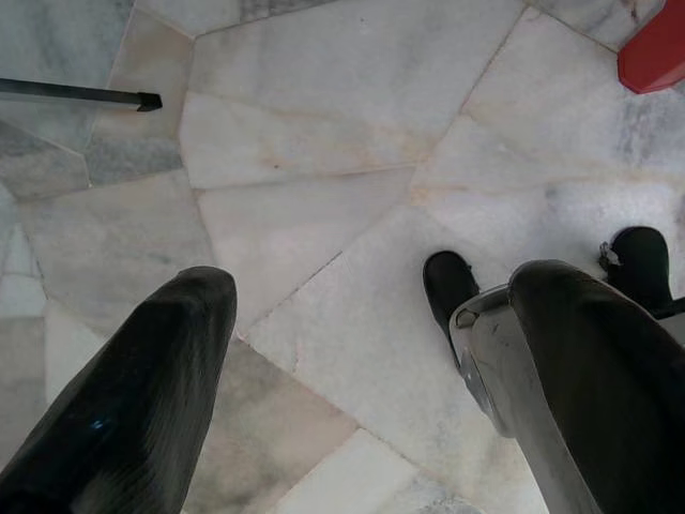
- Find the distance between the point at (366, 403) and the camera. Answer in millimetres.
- Approx. 656 mm
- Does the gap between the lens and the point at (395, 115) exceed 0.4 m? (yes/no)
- Yes
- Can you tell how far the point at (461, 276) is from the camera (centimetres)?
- Approx. 59 cm
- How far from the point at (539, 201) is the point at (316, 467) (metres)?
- Approx. 0.52 m
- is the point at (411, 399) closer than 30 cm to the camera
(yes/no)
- No
